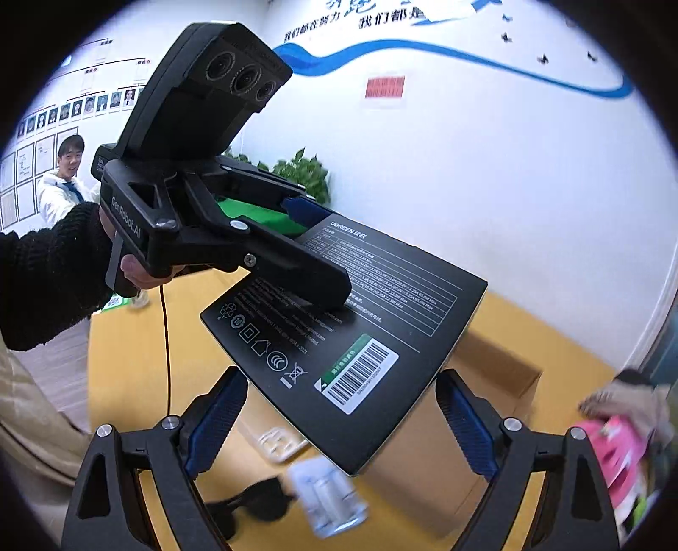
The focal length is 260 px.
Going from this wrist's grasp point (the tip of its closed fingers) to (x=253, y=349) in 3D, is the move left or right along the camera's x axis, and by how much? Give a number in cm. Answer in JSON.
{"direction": "left", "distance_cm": 3.7}

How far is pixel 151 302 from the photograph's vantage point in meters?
0.53

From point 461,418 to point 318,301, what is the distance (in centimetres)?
7.7

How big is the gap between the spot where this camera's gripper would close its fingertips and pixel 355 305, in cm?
3.7

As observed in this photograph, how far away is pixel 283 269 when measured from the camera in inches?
3.70

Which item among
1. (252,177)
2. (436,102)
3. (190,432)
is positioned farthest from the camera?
(436,102)

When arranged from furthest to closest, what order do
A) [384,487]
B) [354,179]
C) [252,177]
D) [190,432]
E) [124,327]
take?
[354,179], [124,327], [384,487], [252,177], [190,432]

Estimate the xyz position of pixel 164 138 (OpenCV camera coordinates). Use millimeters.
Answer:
(-90, -79, 92)

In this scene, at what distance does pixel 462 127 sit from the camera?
79.0 cm

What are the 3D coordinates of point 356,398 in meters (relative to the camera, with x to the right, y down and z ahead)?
(0.005, 0.037, 0.087)

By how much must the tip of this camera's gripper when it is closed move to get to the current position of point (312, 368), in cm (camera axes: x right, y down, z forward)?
(-1.2, -0.8, -3.5)

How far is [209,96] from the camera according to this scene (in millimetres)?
95

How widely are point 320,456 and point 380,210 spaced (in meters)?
1.12

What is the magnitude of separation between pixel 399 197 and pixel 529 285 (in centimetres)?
67.5

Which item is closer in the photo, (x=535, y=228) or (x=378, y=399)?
(x=378, y=399)

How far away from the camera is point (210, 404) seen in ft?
0.27

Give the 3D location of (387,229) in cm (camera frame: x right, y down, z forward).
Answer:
(21.9, -30.6, 120.7)

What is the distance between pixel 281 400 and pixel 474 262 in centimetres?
101.9

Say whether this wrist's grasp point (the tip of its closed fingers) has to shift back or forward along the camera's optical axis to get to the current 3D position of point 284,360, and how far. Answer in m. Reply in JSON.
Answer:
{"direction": "back", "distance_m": 0.032}

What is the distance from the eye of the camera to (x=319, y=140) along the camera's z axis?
1.37 meters

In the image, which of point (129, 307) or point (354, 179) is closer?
point (129, 307)

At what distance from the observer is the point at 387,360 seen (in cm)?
9.5

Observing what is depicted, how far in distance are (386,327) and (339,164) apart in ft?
4.62

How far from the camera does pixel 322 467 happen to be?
0.911ft

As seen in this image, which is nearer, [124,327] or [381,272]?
[381,272]

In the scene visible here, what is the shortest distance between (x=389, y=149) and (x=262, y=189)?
1.13 m

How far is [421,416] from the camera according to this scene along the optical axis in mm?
385
